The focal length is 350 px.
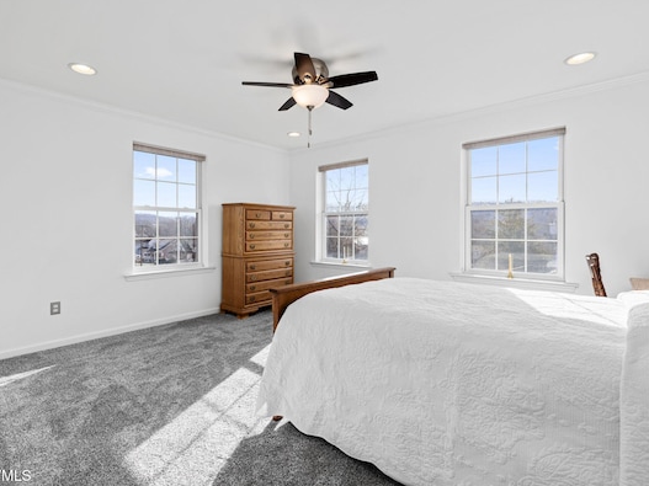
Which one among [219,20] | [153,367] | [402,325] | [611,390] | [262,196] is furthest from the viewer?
[262,196]

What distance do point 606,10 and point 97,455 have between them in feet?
12.0

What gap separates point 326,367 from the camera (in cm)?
182

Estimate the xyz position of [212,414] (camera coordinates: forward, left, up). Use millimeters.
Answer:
(2131, 687, -1047)

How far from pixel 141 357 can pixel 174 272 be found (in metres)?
1.31

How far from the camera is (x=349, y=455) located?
1.73m

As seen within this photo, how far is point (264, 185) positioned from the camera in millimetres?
5211

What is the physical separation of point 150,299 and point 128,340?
1.92ft

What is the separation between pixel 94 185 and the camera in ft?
11.4

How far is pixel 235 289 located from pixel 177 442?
8.67 feet

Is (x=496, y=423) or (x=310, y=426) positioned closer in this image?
(x=496, y=423)

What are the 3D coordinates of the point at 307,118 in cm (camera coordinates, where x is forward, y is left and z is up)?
(393, 20, 142)

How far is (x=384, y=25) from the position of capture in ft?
6.99

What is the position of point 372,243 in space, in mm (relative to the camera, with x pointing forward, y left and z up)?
(4583, -629, 3)

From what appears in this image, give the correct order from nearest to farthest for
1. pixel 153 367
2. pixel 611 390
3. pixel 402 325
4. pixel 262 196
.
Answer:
pixel 611 390 < pixel 402 325 < pixel 153 367 < pixel 262 196

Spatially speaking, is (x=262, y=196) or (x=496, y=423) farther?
(x=262, y=196)

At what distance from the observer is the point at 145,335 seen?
3.62 meters

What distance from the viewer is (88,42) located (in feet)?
7.51

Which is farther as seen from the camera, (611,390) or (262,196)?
(262,196)

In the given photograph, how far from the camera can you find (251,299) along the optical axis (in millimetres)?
4419

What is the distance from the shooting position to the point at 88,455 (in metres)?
1.73

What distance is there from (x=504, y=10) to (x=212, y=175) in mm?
3576

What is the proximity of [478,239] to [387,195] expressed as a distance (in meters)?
1.19
